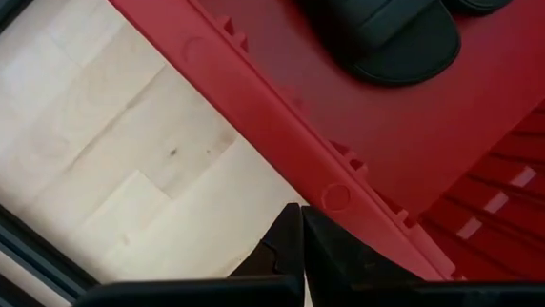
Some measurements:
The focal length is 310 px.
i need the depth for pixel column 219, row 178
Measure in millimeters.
It's roughly 301 mm from the lens.

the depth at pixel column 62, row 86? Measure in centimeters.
Somewhere near 27.5 cm.

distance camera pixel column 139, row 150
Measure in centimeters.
Somewhere near 28.9 cm.

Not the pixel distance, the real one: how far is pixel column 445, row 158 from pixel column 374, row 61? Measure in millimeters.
About 126 mm.

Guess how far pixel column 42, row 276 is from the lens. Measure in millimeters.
Maybe 284 mm.

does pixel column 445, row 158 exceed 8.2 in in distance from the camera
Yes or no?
Yes.

